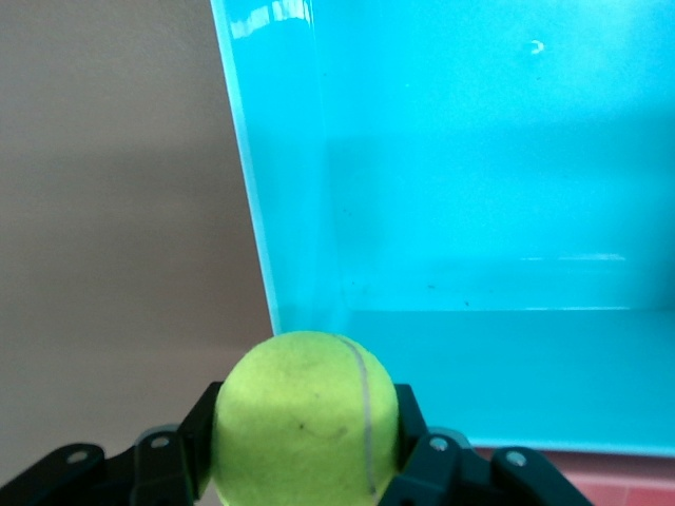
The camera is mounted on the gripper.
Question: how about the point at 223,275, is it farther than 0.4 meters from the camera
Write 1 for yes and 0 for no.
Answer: 0

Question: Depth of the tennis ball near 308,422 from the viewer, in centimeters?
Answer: Approximately 11.2 centimeters.

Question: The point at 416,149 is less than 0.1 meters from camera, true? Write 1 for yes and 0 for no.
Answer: 0

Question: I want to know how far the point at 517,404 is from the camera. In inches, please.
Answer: Approximately 7.6 inches.

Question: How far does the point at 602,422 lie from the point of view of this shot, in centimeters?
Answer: Approximately 17.9 centimeters.

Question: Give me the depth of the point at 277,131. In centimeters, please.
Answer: Approximately 17.5 centimeters.

